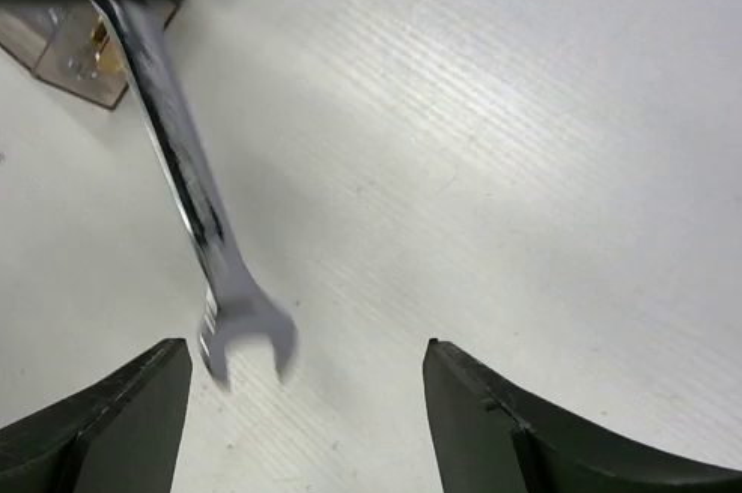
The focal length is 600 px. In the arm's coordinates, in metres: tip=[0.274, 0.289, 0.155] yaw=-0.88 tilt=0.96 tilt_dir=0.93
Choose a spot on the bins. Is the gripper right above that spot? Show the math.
Bins: at (76, 50)
Spot straight below the gripper: (409, 330)
Gap right in the image ≈ -0.165 m
Gap up in the image ≈ 0.148 m
Image right, in the arm's axes = (cos(yaw), sin(yaw)) = (cos(-0.88), sin(-0.88)) = (0.637, -0.771)
Image up, in the arm's axes = (-sin(yaw), cos(yaw)) = (0.771, 0.637)
Move = gap right × image right + gap up × image up = -0.165 × (0.637, -0.771) + 0.148 × (0.771, 0.637) = (0.009, 0.221) m
Target = tip + move = (0.274, 0.289) + (0.009, 0.221) = (0.283, 0.510) m
Distance to move = √(0.009² + 0.221²) = 0.221 m
Lined up (within 0.02 m)? 0.221 ≥ 0.02, so no
